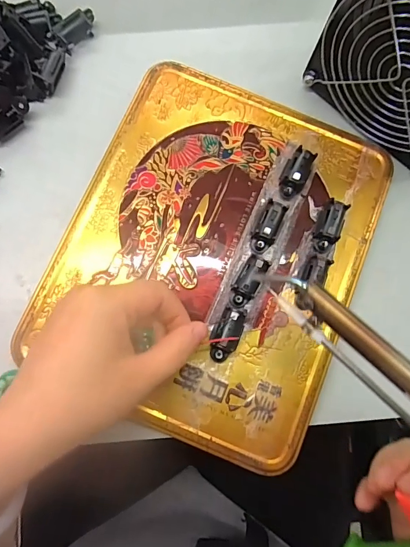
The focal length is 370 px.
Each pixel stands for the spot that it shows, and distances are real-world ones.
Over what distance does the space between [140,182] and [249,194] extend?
7.6cm

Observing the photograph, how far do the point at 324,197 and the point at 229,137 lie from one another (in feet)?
0.261

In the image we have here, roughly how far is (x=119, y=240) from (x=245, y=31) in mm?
200

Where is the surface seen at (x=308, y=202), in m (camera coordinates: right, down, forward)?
(0.072, -0.049, 0.259)

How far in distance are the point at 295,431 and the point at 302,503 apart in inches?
7.92

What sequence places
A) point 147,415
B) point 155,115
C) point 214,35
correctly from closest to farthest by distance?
1. point 147,415
2. point 155,115
3. point 214,35

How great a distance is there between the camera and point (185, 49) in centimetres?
30.1

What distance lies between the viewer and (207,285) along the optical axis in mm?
245

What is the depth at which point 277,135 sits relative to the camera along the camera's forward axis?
0.267 m

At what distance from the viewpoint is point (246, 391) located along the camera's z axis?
0.234 m

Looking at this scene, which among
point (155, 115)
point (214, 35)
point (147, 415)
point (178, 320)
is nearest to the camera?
point (178, 320)

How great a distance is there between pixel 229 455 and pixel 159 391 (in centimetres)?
5.8

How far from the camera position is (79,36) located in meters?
0.277

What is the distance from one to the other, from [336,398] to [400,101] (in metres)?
0.199

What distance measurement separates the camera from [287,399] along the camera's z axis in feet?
0.773

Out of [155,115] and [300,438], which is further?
[155,115]

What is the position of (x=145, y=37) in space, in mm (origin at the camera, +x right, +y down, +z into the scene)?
(-48, -189, 297)

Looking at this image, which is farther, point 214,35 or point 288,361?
point 214,35

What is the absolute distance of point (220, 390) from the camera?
233 millimetres

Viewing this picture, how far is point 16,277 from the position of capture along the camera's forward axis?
0.252 meters

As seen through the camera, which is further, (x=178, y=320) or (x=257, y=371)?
(x=257, y=371)

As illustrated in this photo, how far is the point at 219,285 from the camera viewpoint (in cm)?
24.5

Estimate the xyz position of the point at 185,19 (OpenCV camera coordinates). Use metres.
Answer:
(-0.017, -0.221, 0.324)
